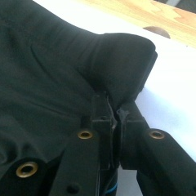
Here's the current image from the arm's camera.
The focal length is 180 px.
Which is at a greater distance from the camera, pixel (x=81, y=144) or pixel (x=166, y=46)? Answer in a sentence. Answer: Pixel (x=166, y=46) is further.
Looking at this photo, what's the depth of pixel (x=149, y=174)? Tell me briefly. Answer: Roughly 6.4 centimeters from the viewpoint.
What distance is there between pixel (x=154, y=72) and pixel (x=149, y=174)? Tell me briefly. Answer: Roughly 16.6 centimeters.
Would you say pixel (x=187, y=113) lies more than 25 centimeters from where the camera is? Reply YES or NO. Answer: NO
